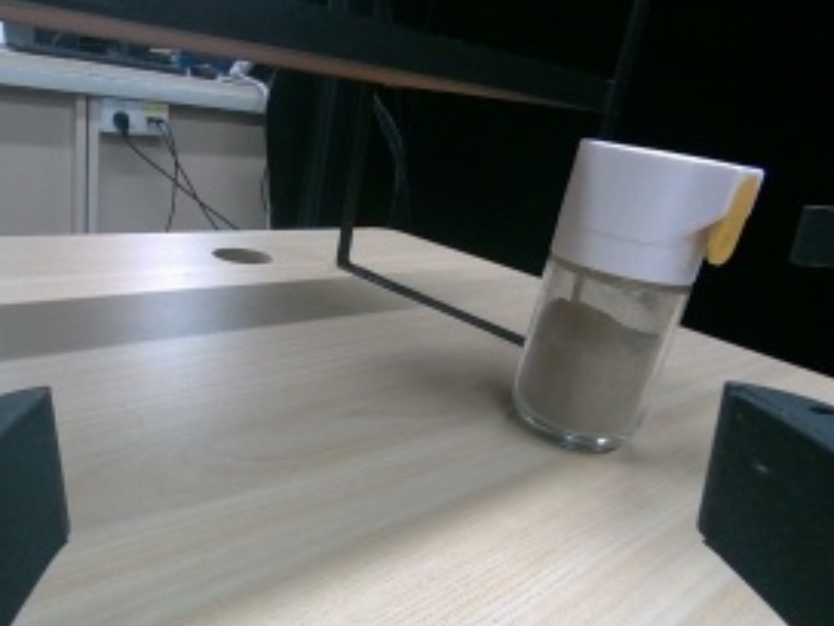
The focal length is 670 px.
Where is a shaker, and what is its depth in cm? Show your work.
Pixel: (627, 296)
Endpoints: (589, 450), (672, 154)
Span in the image = √((672 - 589)² + (450 - 154)²) = 307 px
Physical span ≈ 13.8 cm
Distance from the camera = focal length × physical span / span in the image = 670 × 13.8 / 307 = 30.1 cm
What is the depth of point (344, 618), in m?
0.191
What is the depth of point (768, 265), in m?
1.041
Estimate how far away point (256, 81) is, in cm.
197.9
